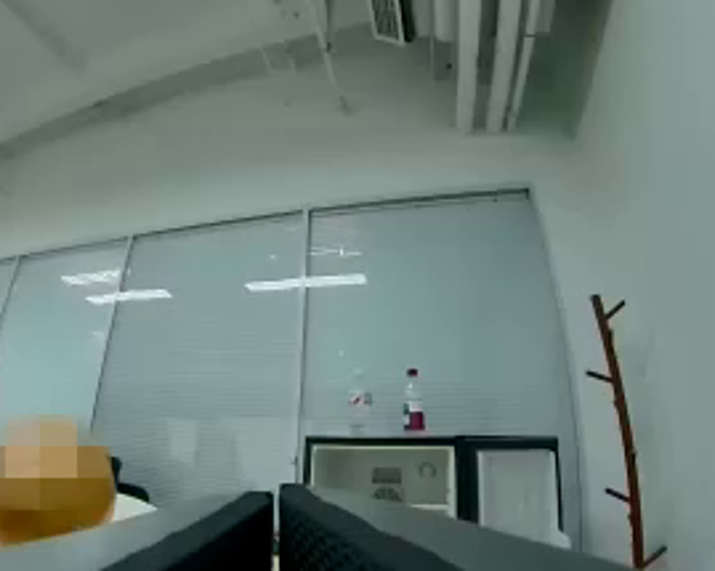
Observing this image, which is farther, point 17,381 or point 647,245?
point 17,381

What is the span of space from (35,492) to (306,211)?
188.7 centimetres

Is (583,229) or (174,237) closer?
(583,229)

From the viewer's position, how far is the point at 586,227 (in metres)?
1.73

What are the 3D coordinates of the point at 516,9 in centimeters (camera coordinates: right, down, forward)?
(65.4, -106.5, 138.2)

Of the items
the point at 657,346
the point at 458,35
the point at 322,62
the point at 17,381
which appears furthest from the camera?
the point at 322,62

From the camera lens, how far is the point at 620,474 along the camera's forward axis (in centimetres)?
131.9

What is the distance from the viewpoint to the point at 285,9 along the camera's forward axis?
1.94 metres

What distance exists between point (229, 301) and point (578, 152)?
186.5cm

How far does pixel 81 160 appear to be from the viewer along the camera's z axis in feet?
8.08

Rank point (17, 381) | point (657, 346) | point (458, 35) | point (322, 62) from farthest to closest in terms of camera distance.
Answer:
point (322, 62)
point (17, 381)
point (458, 35)
point (657, 346)

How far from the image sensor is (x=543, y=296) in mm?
1657

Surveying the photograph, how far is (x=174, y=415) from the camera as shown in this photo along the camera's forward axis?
5.327 feet

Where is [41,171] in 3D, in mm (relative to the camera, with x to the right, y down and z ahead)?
(-2480, -945, 2524)

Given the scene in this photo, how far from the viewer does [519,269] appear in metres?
1.72

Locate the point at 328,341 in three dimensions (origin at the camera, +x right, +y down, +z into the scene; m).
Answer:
(-0.121, 0.238, 1.693)

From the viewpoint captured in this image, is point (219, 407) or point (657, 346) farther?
point (219, 407)

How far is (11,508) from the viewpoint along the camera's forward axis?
0.14 meters

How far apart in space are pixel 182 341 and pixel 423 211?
1.31 metres

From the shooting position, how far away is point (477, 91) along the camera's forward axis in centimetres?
194.6

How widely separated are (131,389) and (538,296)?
1.90m

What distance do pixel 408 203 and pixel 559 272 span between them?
2.449ft

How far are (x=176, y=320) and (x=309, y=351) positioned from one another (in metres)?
0.70
